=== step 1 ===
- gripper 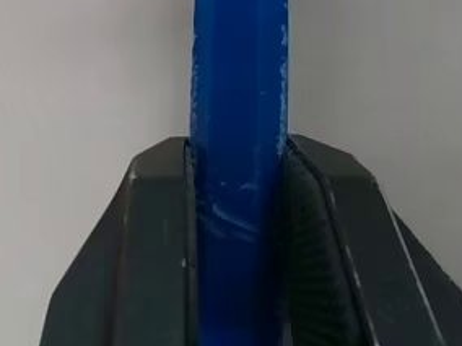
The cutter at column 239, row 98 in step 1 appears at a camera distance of four inches.
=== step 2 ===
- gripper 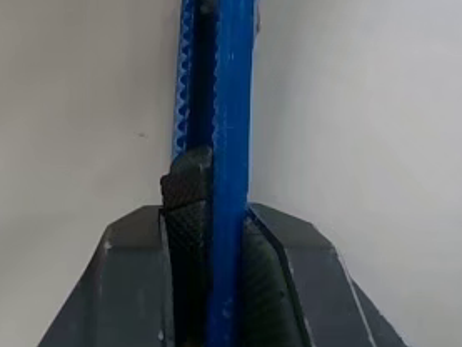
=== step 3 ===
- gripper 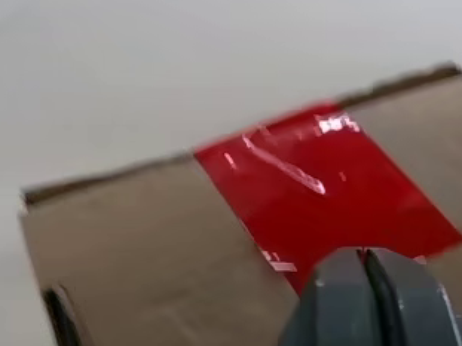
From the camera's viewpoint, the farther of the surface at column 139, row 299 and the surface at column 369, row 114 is the surface at column 369, row 114.
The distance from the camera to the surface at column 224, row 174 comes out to five inches.
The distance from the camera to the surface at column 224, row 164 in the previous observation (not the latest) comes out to four inches.
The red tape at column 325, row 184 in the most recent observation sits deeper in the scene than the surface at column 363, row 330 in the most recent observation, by three inches.
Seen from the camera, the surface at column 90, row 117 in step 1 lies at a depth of four inches.
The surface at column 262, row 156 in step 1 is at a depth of four inches.
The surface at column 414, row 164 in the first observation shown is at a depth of three inches.
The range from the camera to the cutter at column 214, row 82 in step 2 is four inches.
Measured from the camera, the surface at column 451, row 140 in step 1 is three inches away.
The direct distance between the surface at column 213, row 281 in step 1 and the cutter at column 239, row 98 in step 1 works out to one inch.
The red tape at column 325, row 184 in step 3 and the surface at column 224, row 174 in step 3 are one inch apart.
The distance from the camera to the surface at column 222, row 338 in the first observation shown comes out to three inches.
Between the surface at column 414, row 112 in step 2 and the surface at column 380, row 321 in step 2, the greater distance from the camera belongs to the surface at column 414, row 112 in step 2.
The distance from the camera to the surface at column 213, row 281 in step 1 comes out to four inches.
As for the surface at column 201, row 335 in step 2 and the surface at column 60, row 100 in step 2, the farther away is the surface at column 60, row 100 in step 2.
